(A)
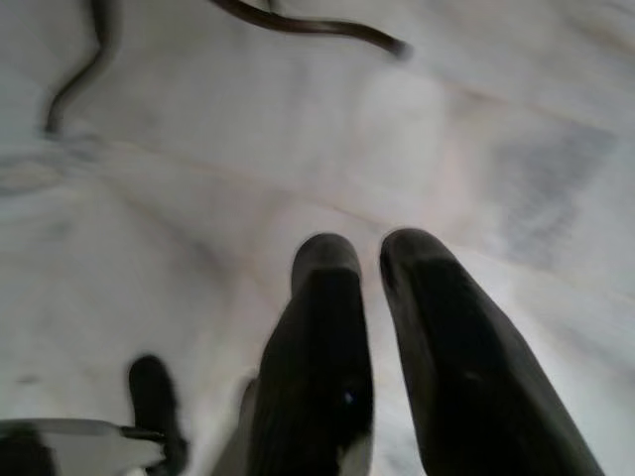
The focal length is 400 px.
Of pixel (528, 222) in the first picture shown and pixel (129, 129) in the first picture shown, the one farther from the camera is pixel (129, 129) in the first picture shown.
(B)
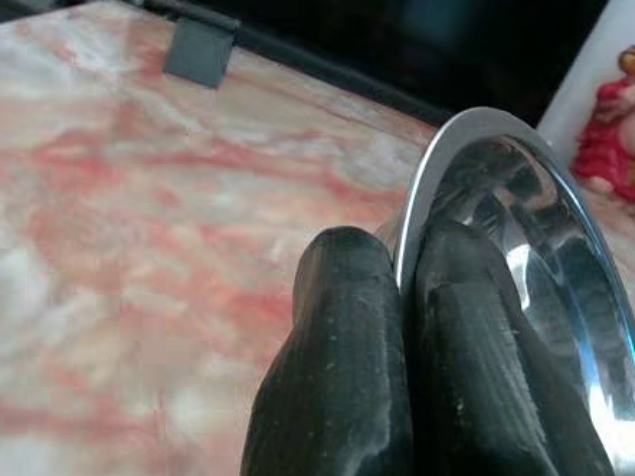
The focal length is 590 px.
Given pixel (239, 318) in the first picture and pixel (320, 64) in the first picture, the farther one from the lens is pixel (320, 64) in the first picture.
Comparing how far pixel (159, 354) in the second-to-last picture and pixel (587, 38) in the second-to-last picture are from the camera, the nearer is pixel (159, 354) in the second-to-last picture.
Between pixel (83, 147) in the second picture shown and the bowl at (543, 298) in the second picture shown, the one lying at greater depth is pixel (83, 147) in the second picture shown.
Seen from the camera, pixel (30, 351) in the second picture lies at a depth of 276 mm.
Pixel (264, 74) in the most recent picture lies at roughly 815 mm from the camera.
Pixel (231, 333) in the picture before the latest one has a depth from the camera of 638 mm.
